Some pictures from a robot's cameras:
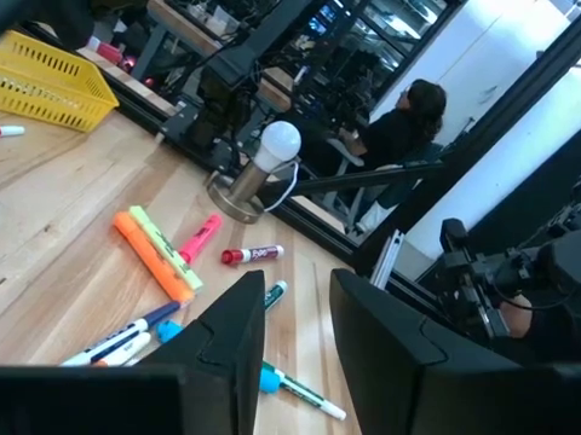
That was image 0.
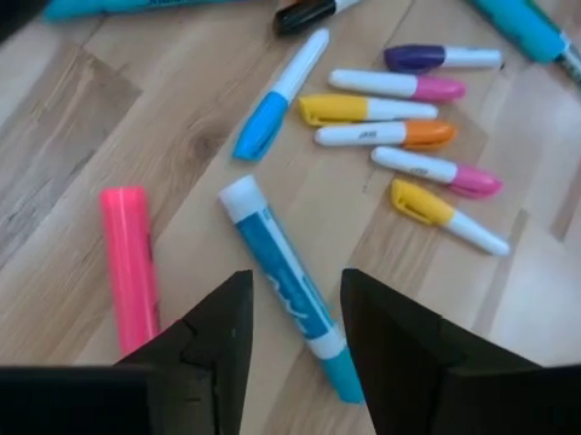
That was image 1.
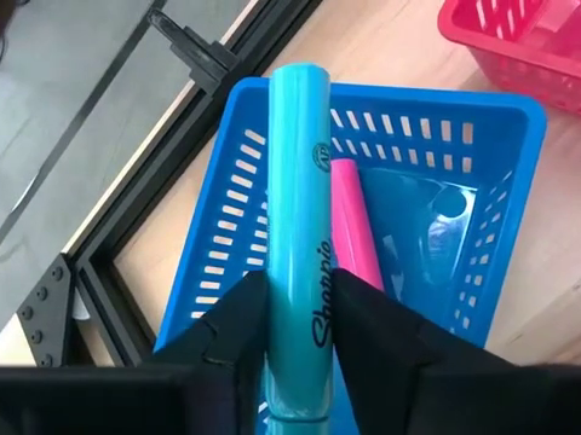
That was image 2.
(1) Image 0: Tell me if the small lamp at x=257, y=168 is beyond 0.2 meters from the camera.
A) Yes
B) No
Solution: A
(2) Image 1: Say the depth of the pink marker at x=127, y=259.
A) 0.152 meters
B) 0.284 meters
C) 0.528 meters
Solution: A
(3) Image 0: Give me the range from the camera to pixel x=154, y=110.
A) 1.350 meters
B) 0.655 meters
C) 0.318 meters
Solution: B
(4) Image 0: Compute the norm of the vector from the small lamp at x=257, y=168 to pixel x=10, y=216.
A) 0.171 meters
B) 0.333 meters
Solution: B
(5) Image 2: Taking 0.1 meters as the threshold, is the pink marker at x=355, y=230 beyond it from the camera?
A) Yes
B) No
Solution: A
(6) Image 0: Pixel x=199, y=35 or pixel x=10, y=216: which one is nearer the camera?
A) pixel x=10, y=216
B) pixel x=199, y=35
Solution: A
